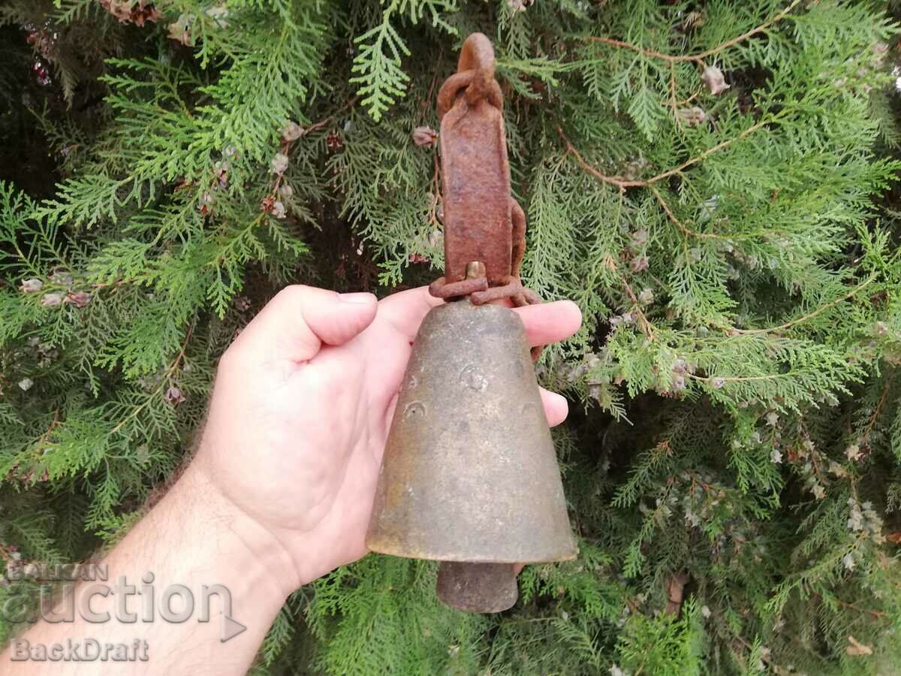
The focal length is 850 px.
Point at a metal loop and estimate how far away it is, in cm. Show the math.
Pixel: (471, 98)
Opposite edges: (438, 93), (500, 91)
Size in the image = sqrt((500 - 438)**2 + (93 - 91)**2) = 62 px
Real size ~ 2.4 cm
Distance = focal length * real size / size in the image = 850 * 2.4 / 62 = 32.9 cm
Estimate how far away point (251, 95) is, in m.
0.399
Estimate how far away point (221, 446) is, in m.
0.423
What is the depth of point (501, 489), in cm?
32.8
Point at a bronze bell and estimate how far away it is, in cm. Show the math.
Pixel: (474, 380)
Opposite edges: (469, 610), (478, 33)
Size in the image = sqrt((478 - 469)**2 + (610 - 33)**2) = 577 px
Real size ~ 22.8 cm
Distance = focal length * real size / size in the image = 850 * 22.8 / 577 = 33.6 cm
